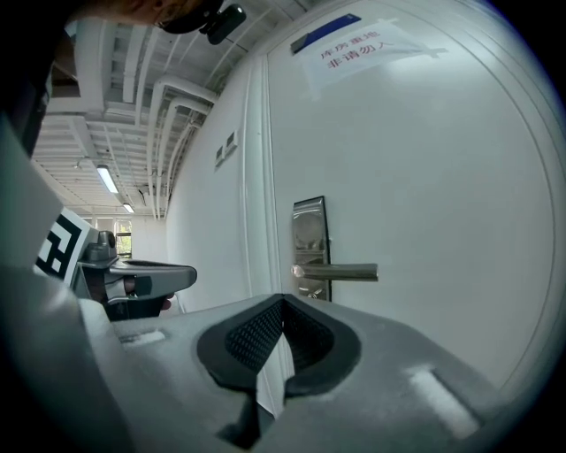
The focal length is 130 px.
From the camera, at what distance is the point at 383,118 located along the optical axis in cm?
15.7

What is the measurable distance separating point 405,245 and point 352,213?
9.4 centimetres

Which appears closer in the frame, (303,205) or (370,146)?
(370,146)

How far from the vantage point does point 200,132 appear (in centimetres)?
97.2

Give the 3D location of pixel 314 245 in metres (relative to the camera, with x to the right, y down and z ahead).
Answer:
(0.056, 0.036, 0.241)

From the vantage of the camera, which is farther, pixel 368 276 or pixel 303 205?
pixel 303 205

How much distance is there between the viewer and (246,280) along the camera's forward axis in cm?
35.0

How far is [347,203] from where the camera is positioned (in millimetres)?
209

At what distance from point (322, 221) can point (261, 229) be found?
0.161 m

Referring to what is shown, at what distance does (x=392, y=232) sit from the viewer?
0.533 ft

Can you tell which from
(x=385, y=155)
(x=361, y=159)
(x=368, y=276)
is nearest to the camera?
(x=368, y=276)

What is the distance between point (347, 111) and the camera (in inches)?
7.76

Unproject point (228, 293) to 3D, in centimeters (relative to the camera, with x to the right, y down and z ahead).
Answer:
(-21.8, 26.6, 47.3)

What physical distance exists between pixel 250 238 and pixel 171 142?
1.856 m

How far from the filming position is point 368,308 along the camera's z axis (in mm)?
177

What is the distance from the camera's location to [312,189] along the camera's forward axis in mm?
252

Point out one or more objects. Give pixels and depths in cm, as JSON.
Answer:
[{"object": "lever", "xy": [340, 272], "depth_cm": 15.9}]

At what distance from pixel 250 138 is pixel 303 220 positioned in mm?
317
